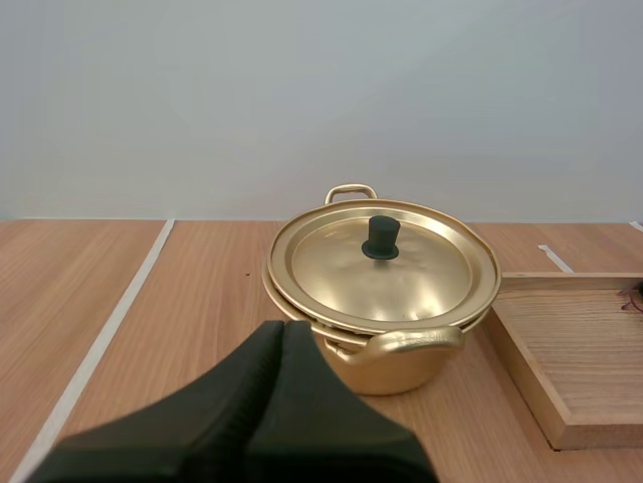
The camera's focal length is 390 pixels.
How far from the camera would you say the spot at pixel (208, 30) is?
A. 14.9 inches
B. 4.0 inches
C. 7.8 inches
A
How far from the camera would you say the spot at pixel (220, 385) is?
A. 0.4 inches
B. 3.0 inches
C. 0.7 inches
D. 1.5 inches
B
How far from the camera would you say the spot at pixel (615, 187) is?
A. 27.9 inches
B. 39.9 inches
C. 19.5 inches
C
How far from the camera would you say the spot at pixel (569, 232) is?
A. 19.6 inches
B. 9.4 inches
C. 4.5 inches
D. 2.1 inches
A
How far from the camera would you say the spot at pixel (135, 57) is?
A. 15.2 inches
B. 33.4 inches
A
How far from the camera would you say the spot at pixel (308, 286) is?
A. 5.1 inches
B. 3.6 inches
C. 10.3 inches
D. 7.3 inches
C
